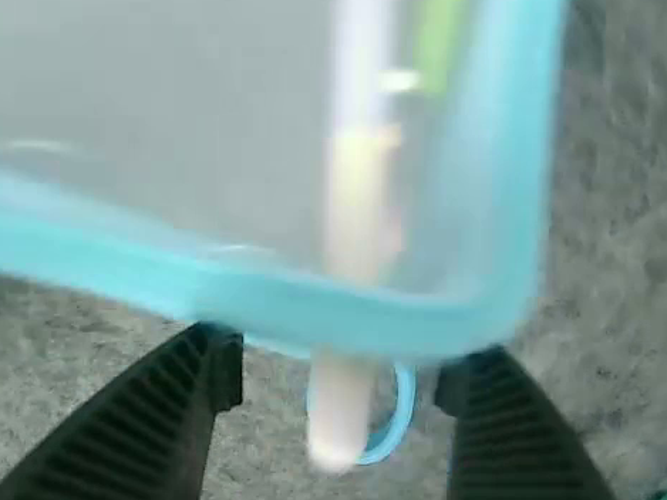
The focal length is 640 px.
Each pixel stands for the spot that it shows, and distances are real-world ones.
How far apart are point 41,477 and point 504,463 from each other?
62 mm

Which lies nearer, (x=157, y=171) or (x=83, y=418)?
(x=83, y=418)

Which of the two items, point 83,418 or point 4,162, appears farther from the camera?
point 4,162

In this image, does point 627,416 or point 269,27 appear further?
point 627,416

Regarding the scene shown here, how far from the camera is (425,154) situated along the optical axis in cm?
19.5

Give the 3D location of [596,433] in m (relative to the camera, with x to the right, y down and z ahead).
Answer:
(0.100, 0.070, 0.253)

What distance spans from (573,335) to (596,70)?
93 mm

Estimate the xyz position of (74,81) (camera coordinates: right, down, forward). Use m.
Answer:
(-0.079, -0.052, 0.192)

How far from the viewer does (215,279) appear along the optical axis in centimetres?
12.6

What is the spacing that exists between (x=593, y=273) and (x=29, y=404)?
211 mm

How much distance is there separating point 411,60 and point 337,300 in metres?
0.099

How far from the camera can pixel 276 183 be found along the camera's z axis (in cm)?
20.1

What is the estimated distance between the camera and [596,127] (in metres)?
0.207

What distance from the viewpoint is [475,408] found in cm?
10.4

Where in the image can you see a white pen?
(340, 416)

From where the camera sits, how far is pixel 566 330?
23.5cm

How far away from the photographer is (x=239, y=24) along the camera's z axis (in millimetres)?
188

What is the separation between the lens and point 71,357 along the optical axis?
0.233 metres
